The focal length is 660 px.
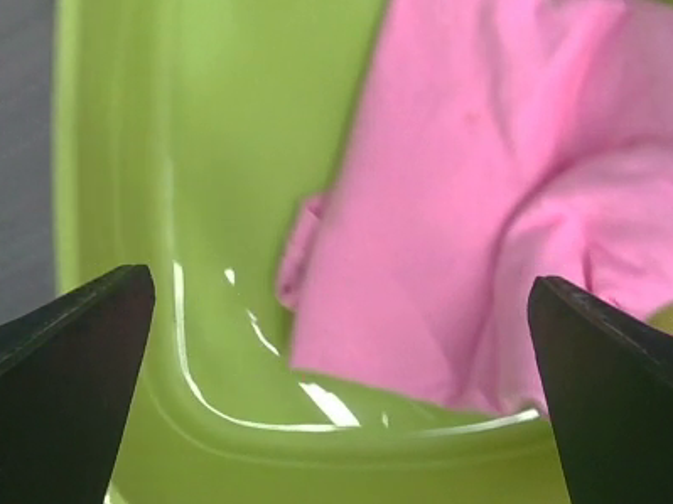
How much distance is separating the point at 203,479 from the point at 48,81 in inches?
8.40

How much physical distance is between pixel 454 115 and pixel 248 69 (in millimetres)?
110

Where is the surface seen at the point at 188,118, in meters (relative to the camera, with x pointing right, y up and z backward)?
(-0.077, 0.070, -0.342)

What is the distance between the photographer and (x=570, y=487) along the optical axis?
0.125 m

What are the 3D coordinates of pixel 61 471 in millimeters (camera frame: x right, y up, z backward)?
(-44, -35, -109)

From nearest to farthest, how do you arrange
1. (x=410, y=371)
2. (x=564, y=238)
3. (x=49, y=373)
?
(x=49, y=373) → (x=564, y=238) → (x=410, y=371)

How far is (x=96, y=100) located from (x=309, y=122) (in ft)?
0.358

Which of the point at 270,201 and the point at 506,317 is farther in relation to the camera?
the point at 270,201

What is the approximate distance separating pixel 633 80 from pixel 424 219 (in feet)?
0.376

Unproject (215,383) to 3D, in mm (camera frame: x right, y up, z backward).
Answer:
(-63, -68, -350)

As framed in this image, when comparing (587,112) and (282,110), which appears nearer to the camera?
(587,112)

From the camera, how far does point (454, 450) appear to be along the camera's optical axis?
35.0cm

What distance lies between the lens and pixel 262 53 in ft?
1.122

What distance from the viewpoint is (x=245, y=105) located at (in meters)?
0.343

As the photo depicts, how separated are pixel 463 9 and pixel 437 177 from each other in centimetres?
8.6

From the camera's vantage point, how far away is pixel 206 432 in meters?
0.348

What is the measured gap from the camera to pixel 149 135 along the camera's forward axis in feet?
1.104

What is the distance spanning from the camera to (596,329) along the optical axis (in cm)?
11.0

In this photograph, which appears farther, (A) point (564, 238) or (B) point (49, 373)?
(A) point (564, 238)

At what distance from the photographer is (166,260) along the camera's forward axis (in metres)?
0.345

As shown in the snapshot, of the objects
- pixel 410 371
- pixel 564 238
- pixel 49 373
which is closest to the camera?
pixel 49 373

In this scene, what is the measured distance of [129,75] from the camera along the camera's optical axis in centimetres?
30.8

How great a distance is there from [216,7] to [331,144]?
0.307 feet
